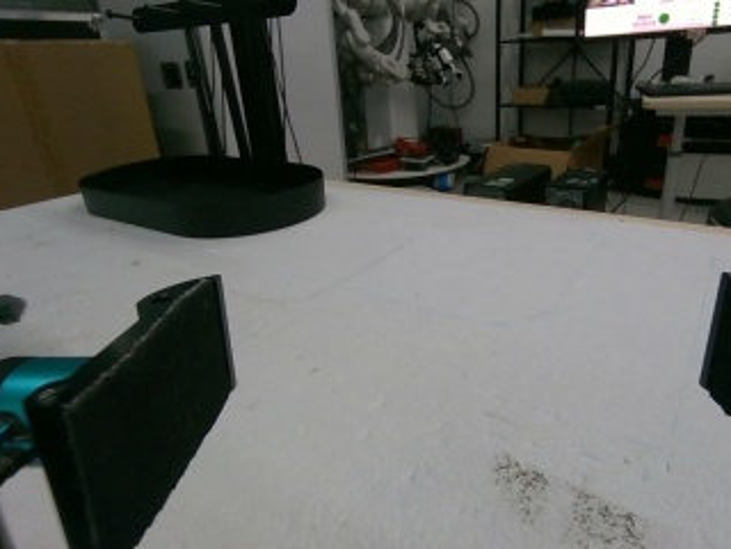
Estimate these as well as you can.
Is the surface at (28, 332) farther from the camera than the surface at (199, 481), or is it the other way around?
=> the surface at (28, 332)
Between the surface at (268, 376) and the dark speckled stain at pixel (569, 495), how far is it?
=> 13.7 cm
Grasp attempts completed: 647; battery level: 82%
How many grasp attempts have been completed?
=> 647 grasp attempts
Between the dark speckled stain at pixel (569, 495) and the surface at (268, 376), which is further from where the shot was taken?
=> the surface at (268, 376)
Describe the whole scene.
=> A gripper with dark jaws is held over a white tabletop that has faint curved lines and some dark specks on it. A black, low-walled oval object sits at the far left of the table. Behind it is a cluttered room with cardboard boxes, black shelves, robotic equipment and part of a lit screen.
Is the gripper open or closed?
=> It is open.
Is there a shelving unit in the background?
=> Yes, there is.
